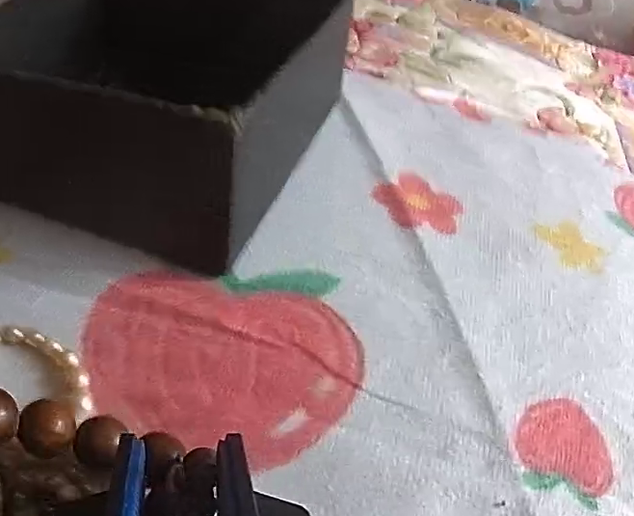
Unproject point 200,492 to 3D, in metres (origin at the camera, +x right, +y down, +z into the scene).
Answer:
(-0.022, 0.046, 0.108)

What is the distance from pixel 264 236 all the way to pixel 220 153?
0.177 ft

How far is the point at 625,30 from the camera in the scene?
1.727 m

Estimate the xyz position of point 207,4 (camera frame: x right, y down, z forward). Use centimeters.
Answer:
(-4.4, -11.5, 24.8)

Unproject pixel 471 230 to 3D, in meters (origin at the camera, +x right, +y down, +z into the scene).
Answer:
(0.059, -0.011, 0.221)

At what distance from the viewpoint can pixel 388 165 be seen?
0.243m

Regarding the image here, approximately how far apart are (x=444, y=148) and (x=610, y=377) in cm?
12.5

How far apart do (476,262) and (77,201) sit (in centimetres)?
13.8

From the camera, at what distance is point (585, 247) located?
228 millimetres

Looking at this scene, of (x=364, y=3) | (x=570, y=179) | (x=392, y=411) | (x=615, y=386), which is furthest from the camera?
(x=364, y=3)

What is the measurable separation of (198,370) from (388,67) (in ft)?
2.983

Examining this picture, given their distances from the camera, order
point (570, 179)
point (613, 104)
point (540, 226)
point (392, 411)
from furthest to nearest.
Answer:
1. point (613, 104)
2. point (570, 179)
3. point (540, 226)
4. point (392, 411)

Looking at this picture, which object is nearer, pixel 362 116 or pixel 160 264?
pixel 160 264

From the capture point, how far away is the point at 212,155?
0.497 ft

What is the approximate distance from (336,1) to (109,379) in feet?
0.570

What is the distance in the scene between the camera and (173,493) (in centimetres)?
10.8

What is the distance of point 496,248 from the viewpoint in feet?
0.711

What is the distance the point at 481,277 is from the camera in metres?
0.203

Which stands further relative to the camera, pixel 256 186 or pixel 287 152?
pixel 287 152

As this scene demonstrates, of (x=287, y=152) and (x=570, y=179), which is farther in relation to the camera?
(x=570, y=179)

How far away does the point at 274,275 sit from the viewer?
187mm

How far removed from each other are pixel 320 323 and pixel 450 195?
0.299 feet

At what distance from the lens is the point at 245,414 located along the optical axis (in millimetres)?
150
